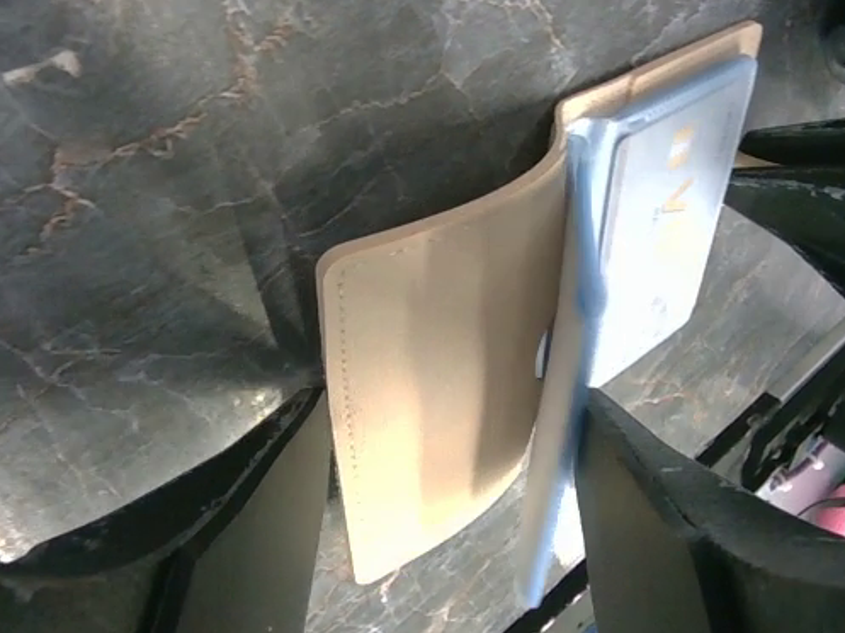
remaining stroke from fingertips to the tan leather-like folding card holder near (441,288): 0.9 inches
